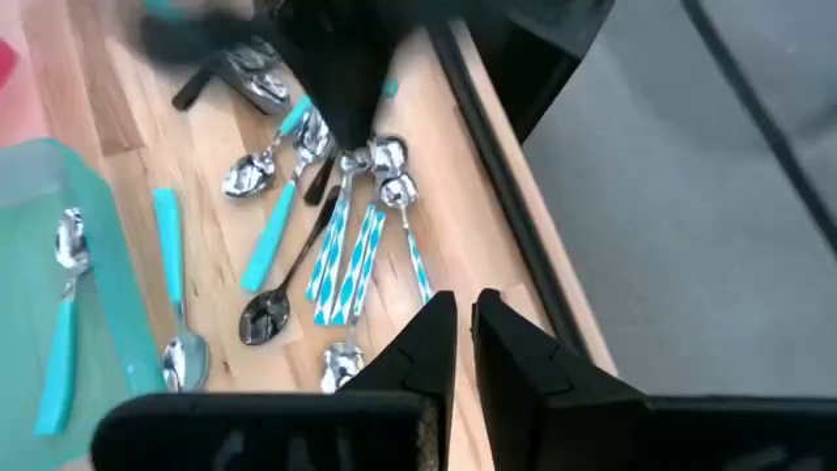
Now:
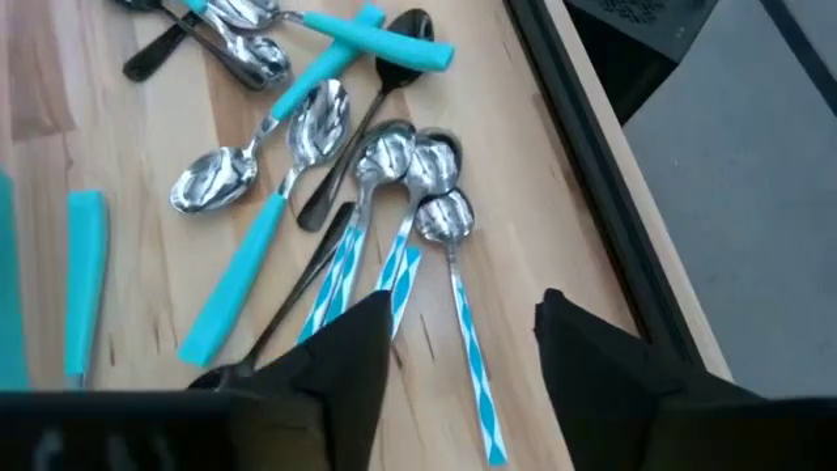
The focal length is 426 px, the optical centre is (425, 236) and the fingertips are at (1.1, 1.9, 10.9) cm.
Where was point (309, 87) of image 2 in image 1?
[304, 111]
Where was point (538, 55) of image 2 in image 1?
[455, 83]
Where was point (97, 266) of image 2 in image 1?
[177, 237]
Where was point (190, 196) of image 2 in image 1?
[238, 186]
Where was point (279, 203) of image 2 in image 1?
[291, 189]
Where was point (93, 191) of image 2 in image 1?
[168, 188]
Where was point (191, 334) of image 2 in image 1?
[244, 274]
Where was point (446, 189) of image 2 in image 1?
[398, 173]
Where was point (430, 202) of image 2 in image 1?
[389, 182]
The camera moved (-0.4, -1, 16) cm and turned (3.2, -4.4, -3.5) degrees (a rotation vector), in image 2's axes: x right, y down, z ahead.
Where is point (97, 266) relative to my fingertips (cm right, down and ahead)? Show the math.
Same point in image 1: (177, 237)
Lens distortion: small
Corrected for the turn = (177, 237) rotated by (-3.2, 4.4, 3.5) degrees = (219, 247)
Shift in x = 219 - 97 = 122 px
Pixels from centre = 219 - 425 = -206 px
Depth = (focal length * move right - pixels from centre * move ahead) / shift = (426 * (-0.4) - (-206) * 16) / 122 = (-170.4 - (-3296)) / 122 = 3125.6 / 122 = 25.6 cm
Right of the camera ≈ -20.0 cm
Down from the camera ≈ 1.8 cm
From the fingertips = (right, down, depth) - fingertips = (-20.0, 1.8, 25.6) - (1.1, 1.9, 10.9) = (-21.1, -0.1, 14.7) cm
Between the fingers? no
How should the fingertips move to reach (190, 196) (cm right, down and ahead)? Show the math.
Same point in image 1: (238, 186)
Lens distortion: small
Corrected for the turn = (238, 186) rotated by (-3.2, 4.4, 3.5) degrees = (279, 201)
Shift in x = 279 - 190 = 89 px
Pixels from centre = 279 - 425 = -146 px
Depth = (focal length * move right - pixels from centre * move ahead) / shift = (426 * (-0.4) - (-146) * 16) / 89 = (-170.4 - (-2336)) / 89 = 2165.6 / 89 = 24.3 cm
Right of the camera = (x - centre x) * depth / focal length = (190 - 425) * 24.3 / 426 = -13.4 cm
Down from the camera = (y - centre y) * depth / focal length = (196 - 236) * 24.3 / 426 = -2.3 cm
From the fingertips = (right, down, depth) - fingertips = (-13.4, -2.3, 24.3) - (1.1, 1.9, 10.9) = (-14.5, -4.2, 13.4) cm
Between the fingers? no
